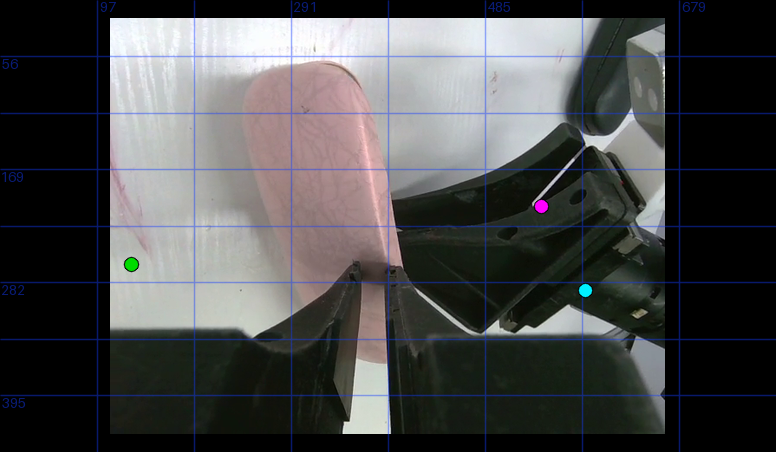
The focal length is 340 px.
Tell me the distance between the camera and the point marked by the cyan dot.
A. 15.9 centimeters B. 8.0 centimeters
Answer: A
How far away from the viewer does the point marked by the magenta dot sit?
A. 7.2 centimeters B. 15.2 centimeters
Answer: B
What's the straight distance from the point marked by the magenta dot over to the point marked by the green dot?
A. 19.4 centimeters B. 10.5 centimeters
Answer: A
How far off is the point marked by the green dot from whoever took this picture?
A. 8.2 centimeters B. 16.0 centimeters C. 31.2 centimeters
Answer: B
